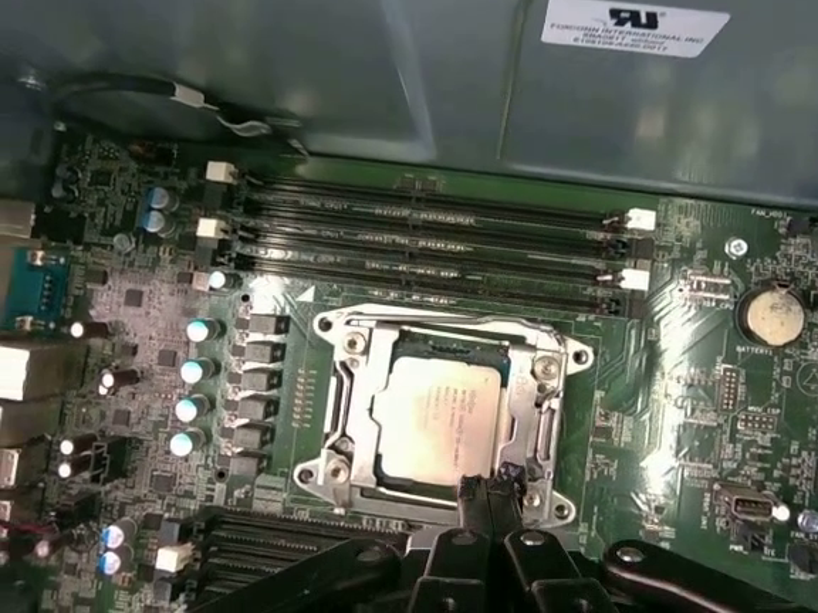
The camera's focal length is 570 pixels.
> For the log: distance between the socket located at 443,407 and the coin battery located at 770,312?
about 0.122 m
